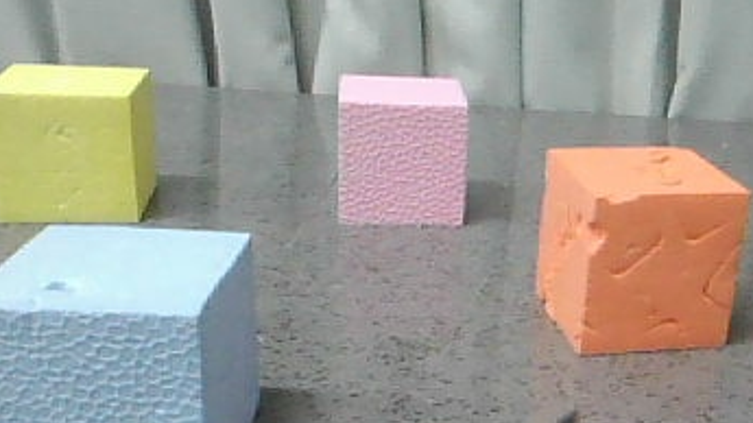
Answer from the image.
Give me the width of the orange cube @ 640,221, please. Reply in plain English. My estimate is 7.9 cm.
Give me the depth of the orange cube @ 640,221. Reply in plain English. About 37.7 cm.
